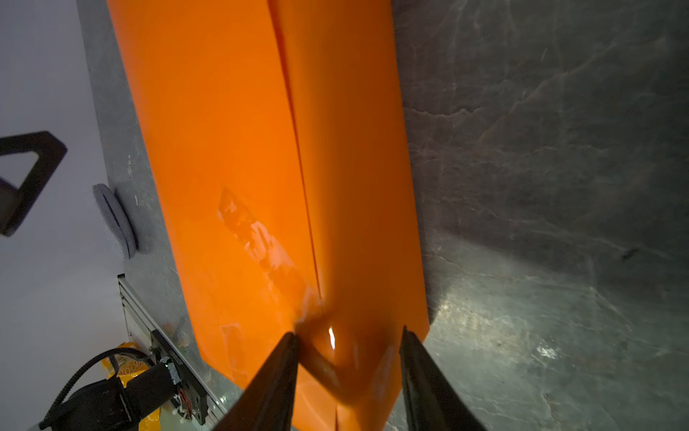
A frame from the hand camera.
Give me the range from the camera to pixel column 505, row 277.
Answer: ~11.8 centimeters.
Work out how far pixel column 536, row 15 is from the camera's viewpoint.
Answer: ~9.6 centimeters.
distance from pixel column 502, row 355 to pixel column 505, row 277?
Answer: ~4.0 centimeters.
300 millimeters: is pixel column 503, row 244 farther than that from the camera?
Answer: No.
